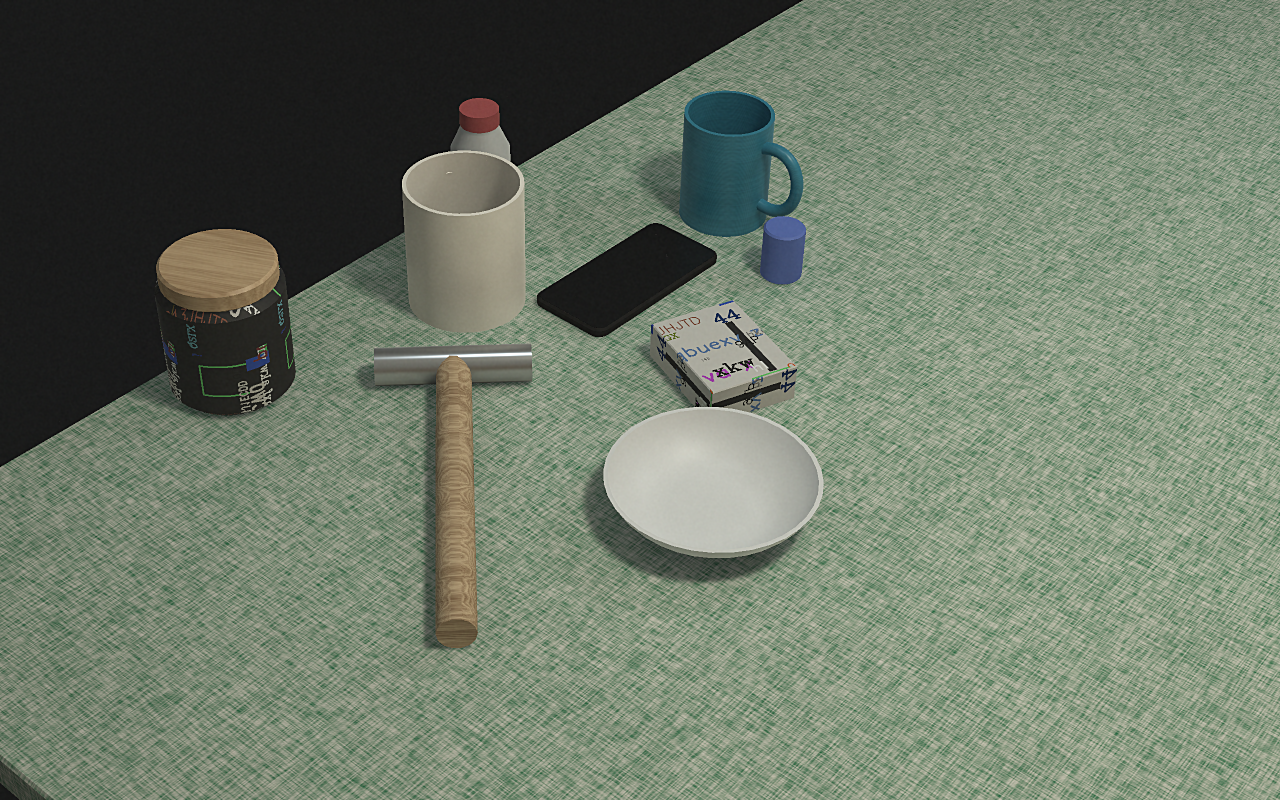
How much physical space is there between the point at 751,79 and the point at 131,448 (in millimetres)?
690

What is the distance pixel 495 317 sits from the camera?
4.393 ft

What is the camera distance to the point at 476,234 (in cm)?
128.7

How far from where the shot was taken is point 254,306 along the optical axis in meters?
1.210

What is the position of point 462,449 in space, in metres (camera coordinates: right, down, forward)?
(-0.117, 0.033, 1.200)

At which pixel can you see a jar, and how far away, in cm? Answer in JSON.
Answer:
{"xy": [224, 322], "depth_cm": 120.1}

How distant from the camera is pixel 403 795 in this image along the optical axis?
3.307 ft

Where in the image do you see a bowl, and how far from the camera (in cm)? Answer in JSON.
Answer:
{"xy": [713, 481], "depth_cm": 121.3}

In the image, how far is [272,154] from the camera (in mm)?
2841

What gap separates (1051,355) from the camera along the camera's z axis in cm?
133.9

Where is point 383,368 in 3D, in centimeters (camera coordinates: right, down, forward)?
(-17.9, -2.2, 127.0)

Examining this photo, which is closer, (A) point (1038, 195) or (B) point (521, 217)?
(B) point (521, 217)

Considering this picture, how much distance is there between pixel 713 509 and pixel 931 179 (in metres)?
0.463

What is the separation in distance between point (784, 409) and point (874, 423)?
63mm

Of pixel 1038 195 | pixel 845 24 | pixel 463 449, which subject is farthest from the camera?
pixel 845 24

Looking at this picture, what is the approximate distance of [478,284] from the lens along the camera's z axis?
1.314 metres

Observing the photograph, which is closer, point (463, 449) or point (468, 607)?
point (468, 607)

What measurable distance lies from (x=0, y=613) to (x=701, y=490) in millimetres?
446

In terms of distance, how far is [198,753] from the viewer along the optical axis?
1.026 m
